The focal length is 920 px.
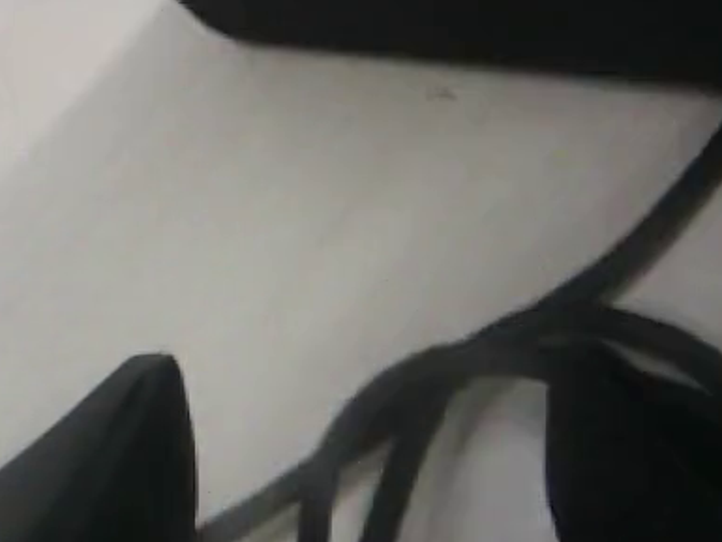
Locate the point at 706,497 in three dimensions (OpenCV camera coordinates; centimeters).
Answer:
(2.9, 1.9, 7.9)

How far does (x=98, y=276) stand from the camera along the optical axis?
26.8 centimetres

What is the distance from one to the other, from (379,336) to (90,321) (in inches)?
3.42

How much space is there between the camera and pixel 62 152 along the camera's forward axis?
11.26 inches

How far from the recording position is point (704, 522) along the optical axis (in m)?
0.075

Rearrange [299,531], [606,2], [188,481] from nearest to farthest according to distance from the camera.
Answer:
[188,481], [606,2], [299,531]

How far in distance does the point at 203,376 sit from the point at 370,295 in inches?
1.97

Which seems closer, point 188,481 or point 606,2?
point 188,481

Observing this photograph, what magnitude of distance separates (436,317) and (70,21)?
0.165 m

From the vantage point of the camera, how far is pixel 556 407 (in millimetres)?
113

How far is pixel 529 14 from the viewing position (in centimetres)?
19.8

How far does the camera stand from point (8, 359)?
0.885 feet

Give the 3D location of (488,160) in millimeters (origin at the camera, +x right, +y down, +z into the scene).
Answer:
(33, -29, 238)

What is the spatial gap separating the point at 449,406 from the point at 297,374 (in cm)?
4.1

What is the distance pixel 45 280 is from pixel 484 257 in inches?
5.17

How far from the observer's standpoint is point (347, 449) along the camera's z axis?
0.221m

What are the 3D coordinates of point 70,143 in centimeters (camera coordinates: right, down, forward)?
(-9.1, -4.0, 28.6)

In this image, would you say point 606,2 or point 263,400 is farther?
point 263,400

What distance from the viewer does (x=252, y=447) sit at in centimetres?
23.7

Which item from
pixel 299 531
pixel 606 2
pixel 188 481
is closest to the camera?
pixel 188 481

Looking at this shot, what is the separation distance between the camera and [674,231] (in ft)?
0.711

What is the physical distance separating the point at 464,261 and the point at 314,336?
0.043 metres

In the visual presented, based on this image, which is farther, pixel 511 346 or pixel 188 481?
pixel 511 346
